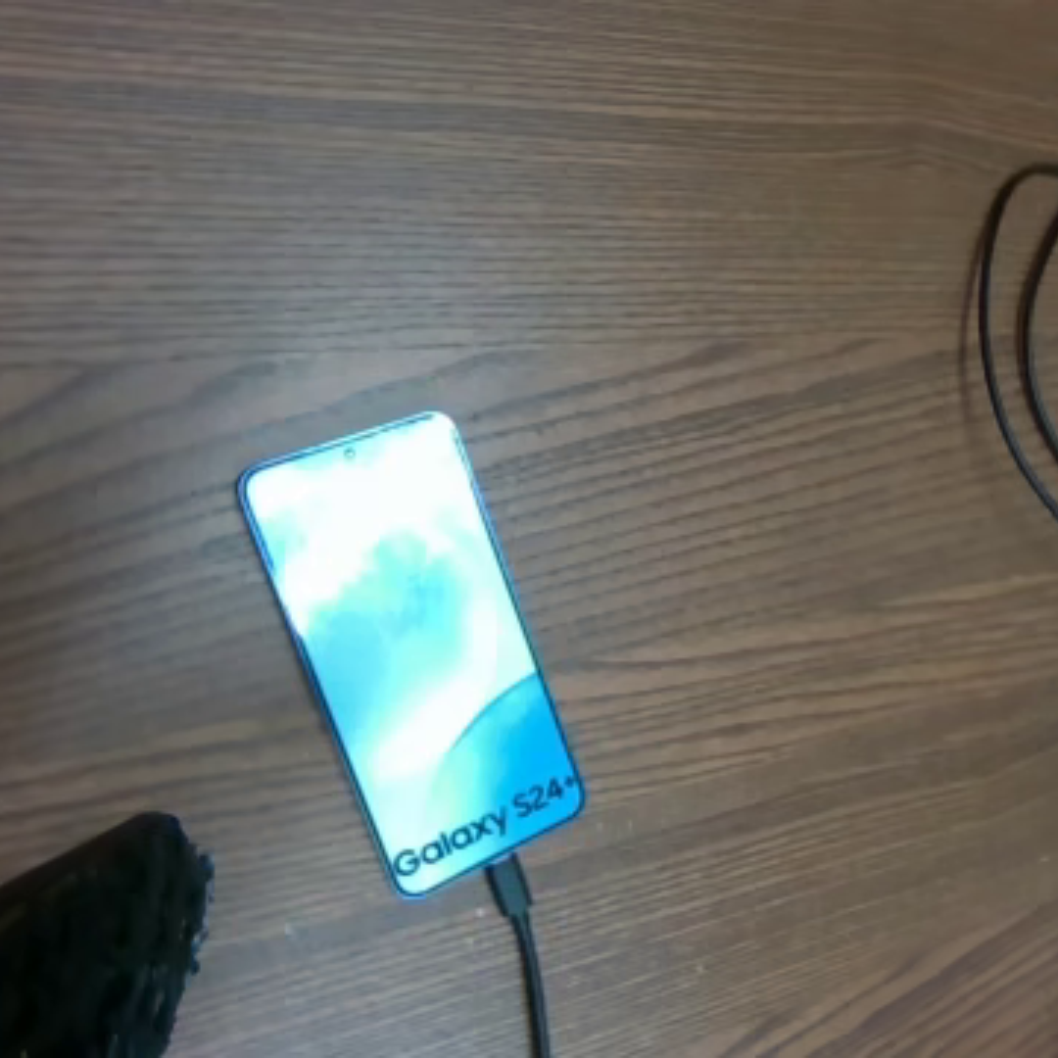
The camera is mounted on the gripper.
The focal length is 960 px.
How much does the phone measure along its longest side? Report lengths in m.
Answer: The estimated length of the phone is 0.157 m.
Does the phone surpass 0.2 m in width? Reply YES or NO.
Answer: NO.
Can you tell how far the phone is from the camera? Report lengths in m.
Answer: The phone lies at roughly 0.327 m from the camera.
